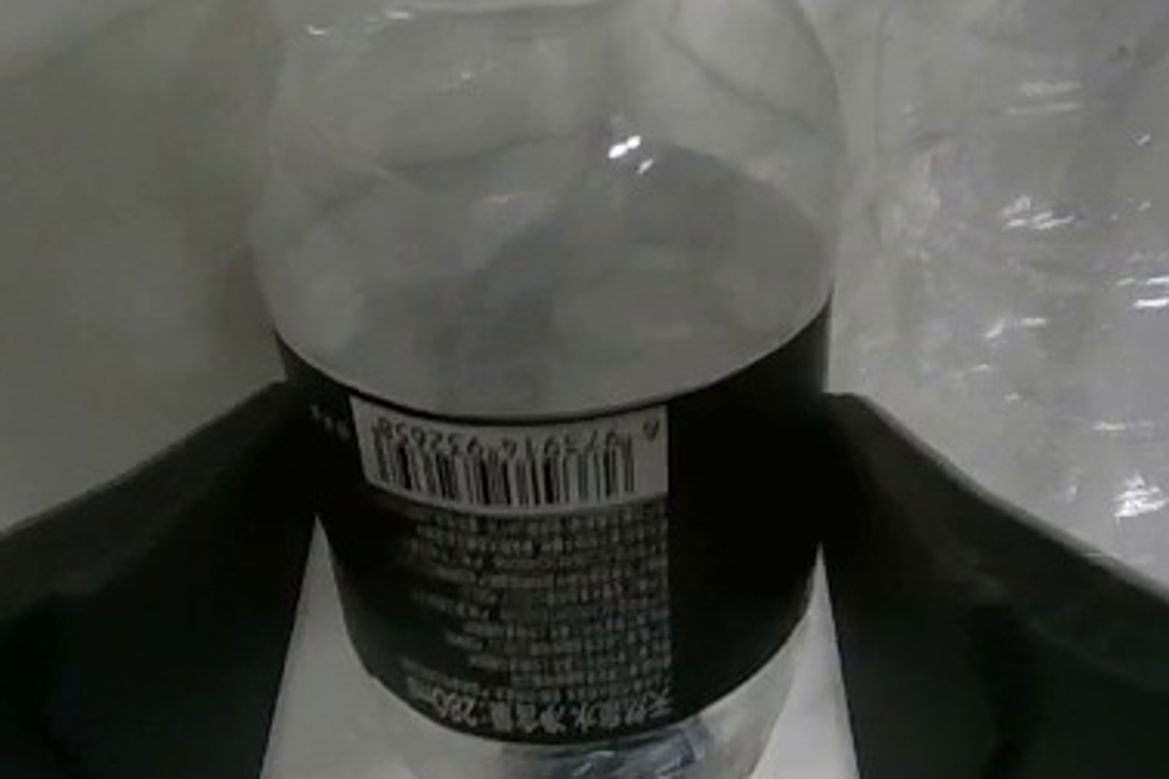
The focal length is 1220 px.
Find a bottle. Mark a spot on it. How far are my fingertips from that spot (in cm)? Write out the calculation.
Where the fingertips would meet: pixel (563, 417), depth: about 14.9 cm
Bottle: pixel (545, 245), depth: about 11.6 cm
Forward = object depth - fingertip depth = 11.6 - 14.9 = -3.3 cm
Right of the fingertips: about -0.1 cm
Down from the fingertips: about -2.0 cm
Straight-line distance = sqrt(forward^2 + right^2 + down^2) = sqrt((-3.3)^2 + (-0.1)^2 + (-2.0)^2) = 3.9 cm
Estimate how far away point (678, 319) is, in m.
0.115
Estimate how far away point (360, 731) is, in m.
0.187
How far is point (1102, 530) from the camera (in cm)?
18.3
